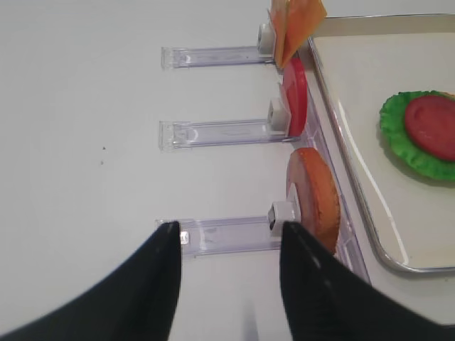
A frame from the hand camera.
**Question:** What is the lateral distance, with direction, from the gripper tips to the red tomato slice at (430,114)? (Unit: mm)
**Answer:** 219 mm right

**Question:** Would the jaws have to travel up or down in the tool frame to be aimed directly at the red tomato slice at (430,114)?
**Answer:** down

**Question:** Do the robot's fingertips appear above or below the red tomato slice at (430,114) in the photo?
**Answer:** below

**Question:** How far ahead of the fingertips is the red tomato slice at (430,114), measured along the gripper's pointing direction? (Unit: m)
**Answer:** approximately 0.263 m

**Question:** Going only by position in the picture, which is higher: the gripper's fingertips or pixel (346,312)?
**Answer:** the gripper's fingertips

